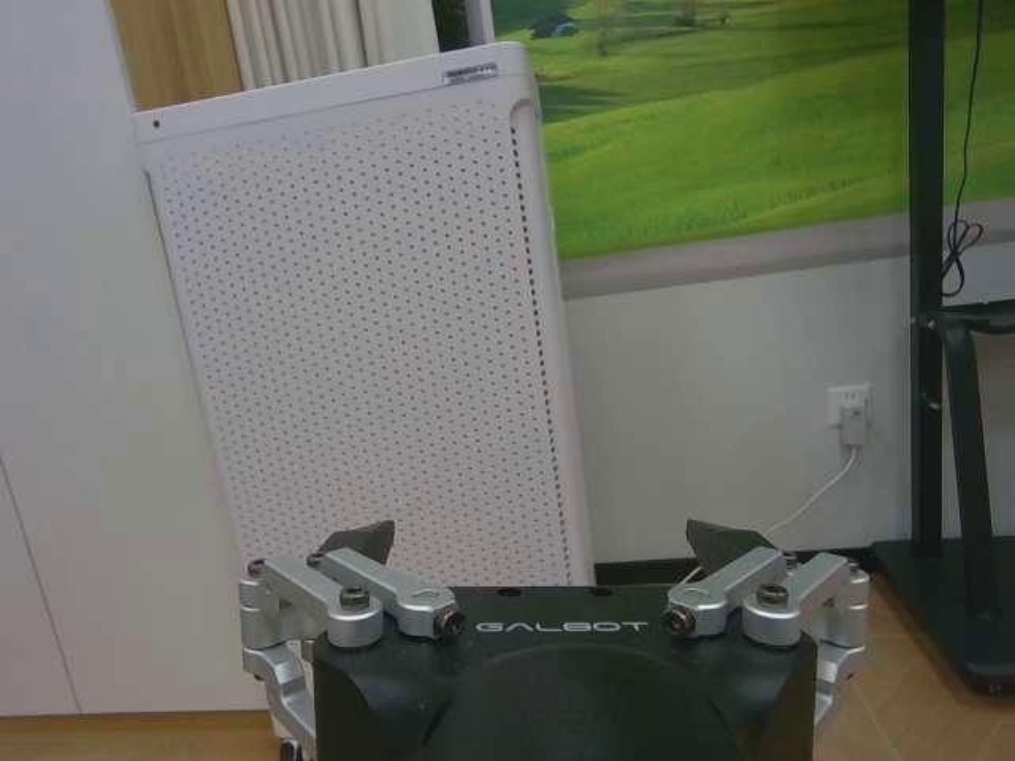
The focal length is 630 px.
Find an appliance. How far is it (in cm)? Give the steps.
Location: (363, 316)
Opposite edges: (192, 362), (561, 311)
Size in pixels = √((561 - 192)² + (362 - 311)²) = 373 px
True size ≈ 53.9 cm
Depth = focal length × true size / size in pixels = 630 × 53.9 / 373 = 91.0 cm
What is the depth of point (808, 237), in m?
1.244
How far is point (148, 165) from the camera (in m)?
0.850
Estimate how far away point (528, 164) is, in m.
0.795
